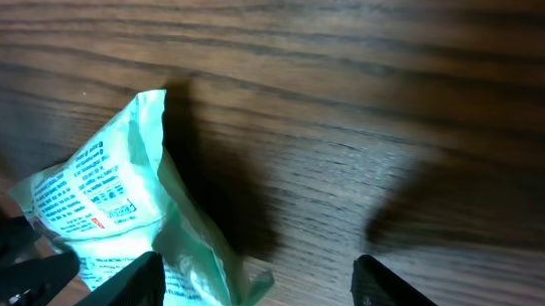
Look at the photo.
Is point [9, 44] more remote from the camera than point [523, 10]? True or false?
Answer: true
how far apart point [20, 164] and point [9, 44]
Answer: ~6.8 centimetres
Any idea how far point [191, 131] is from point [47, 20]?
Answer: ~5.8 centimetres
